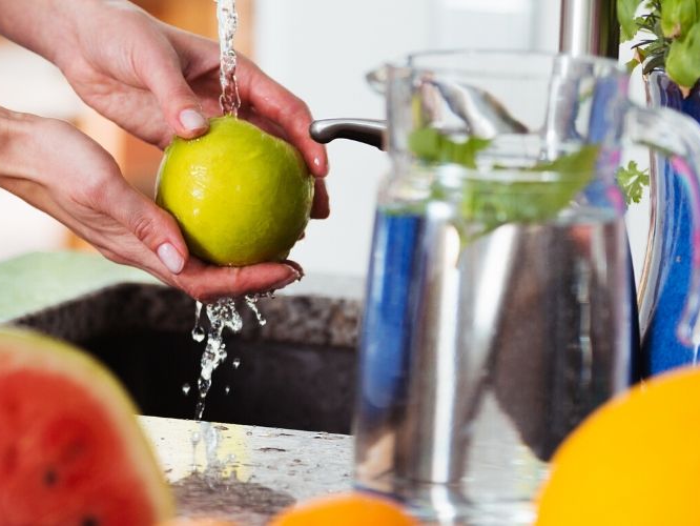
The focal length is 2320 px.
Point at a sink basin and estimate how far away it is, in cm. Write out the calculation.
Location: (264, 358)
Edges: (18, 323), (355, 380)
Apparent size = sqrt((355 - 18)^2 + (380 - 323)^2) = 342 px
True size ≈ 23.2 cm
Distance from the camera = focal length * true size / apparent size = 2320 * 23.2 / 342 = 157.4 cm
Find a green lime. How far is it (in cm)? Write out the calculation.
Location: (235, 193)
Edges: (166, 157), (303, 227)
Apparent size = sqrt((303 - 166)^2 + (227 - 157)^2) = 154 px
True size ≈ 8.2 cm
Distance from the camera = focal length * true size / apparent size = 2320 * 8.2 / 154 = 123.5 cm
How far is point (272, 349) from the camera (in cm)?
156.6
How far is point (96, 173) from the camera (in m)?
1.24
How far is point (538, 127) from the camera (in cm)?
86.0
